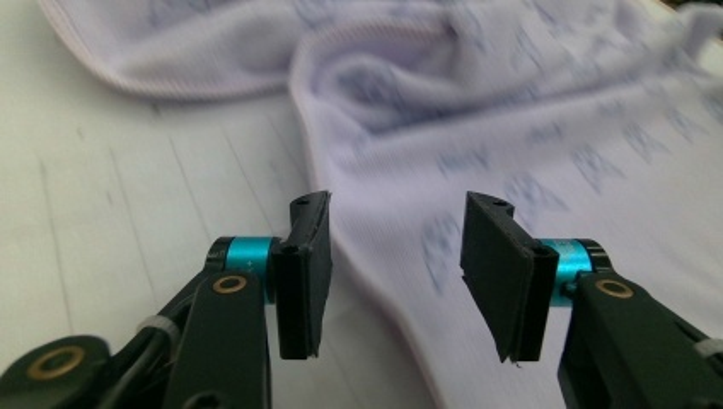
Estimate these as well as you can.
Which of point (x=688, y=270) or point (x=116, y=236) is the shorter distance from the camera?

point (x=116, y=236)

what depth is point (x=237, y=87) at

6.3 in

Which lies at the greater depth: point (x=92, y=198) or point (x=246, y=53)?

point (x=246, y=53)

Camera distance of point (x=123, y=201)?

4.7 in

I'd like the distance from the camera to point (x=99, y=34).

6.1 in

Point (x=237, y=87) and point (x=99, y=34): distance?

2.4 in

